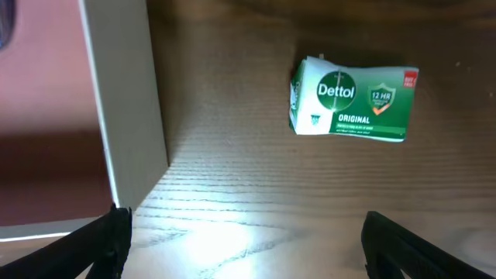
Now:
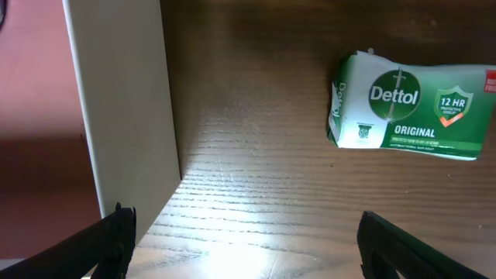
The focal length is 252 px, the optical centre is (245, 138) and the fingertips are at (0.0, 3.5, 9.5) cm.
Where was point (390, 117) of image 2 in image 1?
[334, 108]
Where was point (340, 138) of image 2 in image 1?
[297, 126]
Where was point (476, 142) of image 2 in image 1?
[401, 126]
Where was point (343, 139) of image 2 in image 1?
[299, 127]
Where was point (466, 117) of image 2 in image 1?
[392, 107]
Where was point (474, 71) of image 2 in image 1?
[395, 71]
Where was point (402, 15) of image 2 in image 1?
[344, 28]
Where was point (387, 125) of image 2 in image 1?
[332, 114]
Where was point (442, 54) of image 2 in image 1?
[377, 58]
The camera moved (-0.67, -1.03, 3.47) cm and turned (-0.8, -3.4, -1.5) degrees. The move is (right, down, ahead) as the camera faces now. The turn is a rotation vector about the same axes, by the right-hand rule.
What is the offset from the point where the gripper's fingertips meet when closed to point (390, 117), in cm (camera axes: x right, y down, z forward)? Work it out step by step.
Match in image 1: (334, 108)
Lens distortion: small
Corrected for the turn = (334, 108) rotated by (0.8, 3.4, 1.5) degrees = (352, 106)
Parallax in x = 352 - 390 = -38 px
Pixels from centre = 352 - 245 = 107 px
Depth = (focal length * move right - pixels from centre * move ahead) / parallax = (252 * (-0.67) - 107 * 3.47) / (-38) = (-168.84 - 371.29) / (-38) = -540.13 / (-38) = 14.2 cm
Right of the camera = (x - centre x) * depth / focal length = (390 - 245) * 14.2 / 252 = 8.2 cm
Down from the camera = (y - centre y) * depth / focal length = (117 - 138) * 14.2 / 252 = -1.2 cm
Offset = (right, down, depth) - fingertips = (8.2, -1.2, 14.2) - (0.0, 3.5, 9.5) = (8.2, -4.7, 4.7) cm
Would closing now pinch that exact spot? no
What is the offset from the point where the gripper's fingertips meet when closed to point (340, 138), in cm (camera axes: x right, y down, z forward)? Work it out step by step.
Match in image 1: (297, 126)
Lens distortion: small
Corrected for the turn = (297, 126) rotated by (0.8, 3.4, 1.5) degrees = (313, 124)
Parallax in x = 313 - 340 = -27 px
Pixels from centre = 313 - 245 = 68 px
Depth = (focal length * move right - pixels from centre * move ahead) / parallax = (252 * (-0.67) - 68 * 3.47) / (-27) = (-168.84 - 235.96) / (-27) = -404.8 / (-27) = 15.0 cm
Right of the camera = (x - centre x) * depth / focal length = (340 - 245) * 15.0 / 252 = 5.7 cm
Down from the camera = (y - centre y) * depth / focal length = (138 - 138) * 15.0 / 252 = 0.0 cm
Offset = (right, down, depth) - fingertips = (5.7, 0.0, 15.0) - (0.0, 3.5, 9.5) = (5.7, -3.5, 5.5) cm
Would closing now pinch that exact spot? no
